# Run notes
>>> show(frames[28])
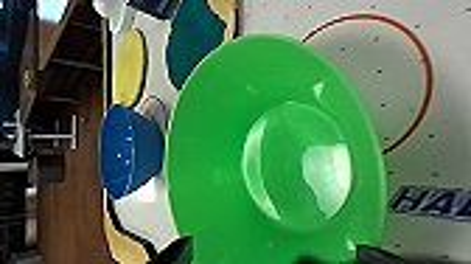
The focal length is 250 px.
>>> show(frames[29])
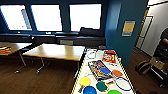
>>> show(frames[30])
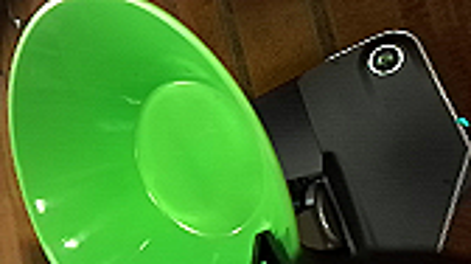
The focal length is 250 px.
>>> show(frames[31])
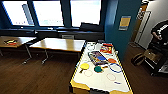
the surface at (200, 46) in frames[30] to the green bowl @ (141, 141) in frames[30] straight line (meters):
0.107
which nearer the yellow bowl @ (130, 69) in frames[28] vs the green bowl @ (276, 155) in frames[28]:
green bowl
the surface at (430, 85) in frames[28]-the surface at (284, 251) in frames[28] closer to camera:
surface at (430, 85) in frames[28]
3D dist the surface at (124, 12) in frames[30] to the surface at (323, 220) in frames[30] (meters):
0.467
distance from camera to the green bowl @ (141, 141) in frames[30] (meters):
0.194
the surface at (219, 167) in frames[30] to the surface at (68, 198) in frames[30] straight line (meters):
0.112
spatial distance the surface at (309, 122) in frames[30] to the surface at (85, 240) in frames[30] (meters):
0.506
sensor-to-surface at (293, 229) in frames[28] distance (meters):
0.224
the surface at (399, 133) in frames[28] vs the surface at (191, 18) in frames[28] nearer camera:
surface at (399, 133) in frames[28]
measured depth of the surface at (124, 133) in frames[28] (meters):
0.463
